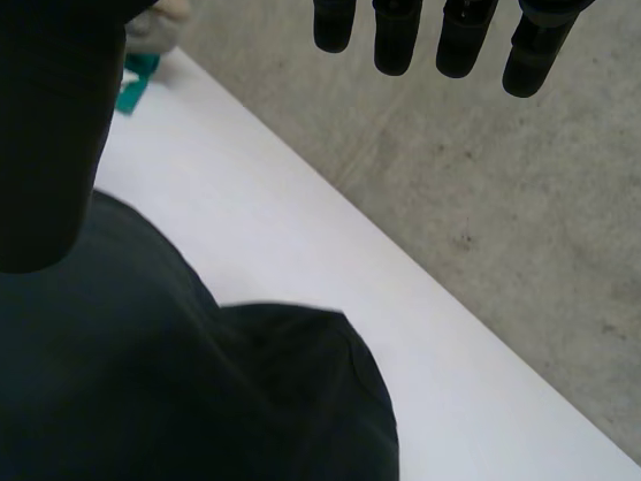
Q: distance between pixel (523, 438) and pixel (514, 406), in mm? Looks like 48 millimetres.
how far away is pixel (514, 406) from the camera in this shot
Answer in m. Pixel (514, 406) sits about 0.505 metres away.
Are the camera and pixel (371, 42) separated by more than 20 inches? Yes
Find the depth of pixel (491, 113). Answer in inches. 23.8 inches, roughly.
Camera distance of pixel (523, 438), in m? That's 0.461 metres.
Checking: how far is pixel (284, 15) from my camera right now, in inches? The depth is 29.3 inches.
